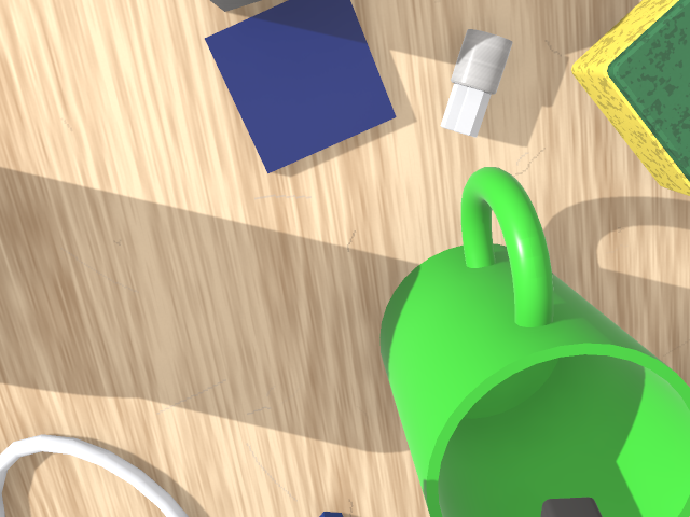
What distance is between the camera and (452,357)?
175 mm

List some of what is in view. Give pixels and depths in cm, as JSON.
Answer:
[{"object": "plug", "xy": [474, 80], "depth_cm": 20.9}, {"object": "tile", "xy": [301, 78], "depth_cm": 21.5}, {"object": "mug", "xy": [540, 408], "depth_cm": 24.7}]

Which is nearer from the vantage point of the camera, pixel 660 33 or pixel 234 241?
pixel 660 33

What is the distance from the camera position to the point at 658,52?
193mm

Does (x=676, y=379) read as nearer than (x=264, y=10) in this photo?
Yes

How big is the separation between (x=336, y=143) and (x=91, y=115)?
83 millimetres

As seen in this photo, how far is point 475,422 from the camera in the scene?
10.02 inches

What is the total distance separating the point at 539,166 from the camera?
9.22 inches

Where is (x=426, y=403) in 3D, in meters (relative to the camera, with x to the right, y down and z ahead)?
(0.022, 0.039, 0.174)

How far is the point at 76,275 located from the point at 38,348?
0.033 m

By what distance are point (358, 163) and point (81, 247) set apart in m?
0.102

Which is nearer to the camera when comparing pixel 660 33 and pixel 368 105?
pixel 660 33

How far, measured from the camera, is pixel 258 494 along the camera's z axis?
26.5 centimetres

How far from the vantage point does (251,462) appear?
260mm

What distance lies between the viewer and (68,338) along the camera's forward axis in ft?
0.784

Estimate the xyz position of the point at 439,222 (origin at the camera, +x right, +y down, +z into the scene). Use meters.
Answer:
(0.034, -0.013, 0.237)

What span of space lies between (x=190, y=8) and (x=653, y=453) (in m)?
0.197

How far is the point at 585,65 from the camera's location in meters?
0.213
